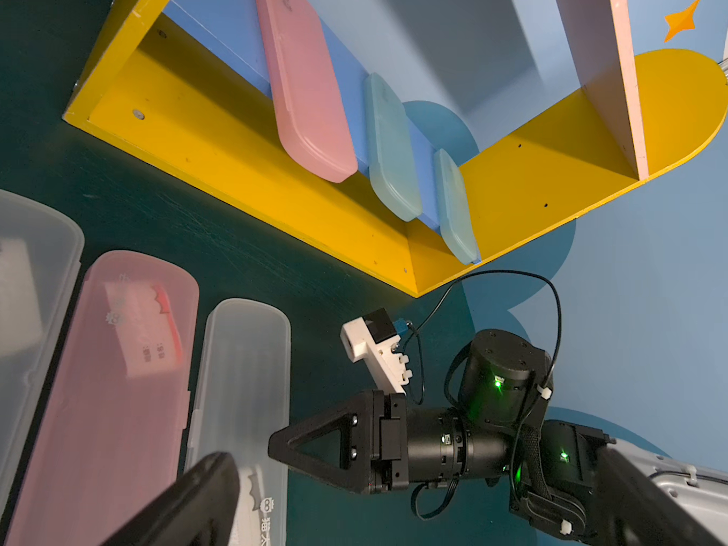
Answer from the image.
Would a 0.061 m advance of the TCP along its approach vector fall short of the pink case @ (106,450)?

yep

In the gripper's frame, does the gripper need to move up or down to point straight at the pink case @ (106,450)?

down

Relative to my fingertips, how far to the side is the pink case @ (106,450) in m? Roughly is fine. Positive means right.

-0.19

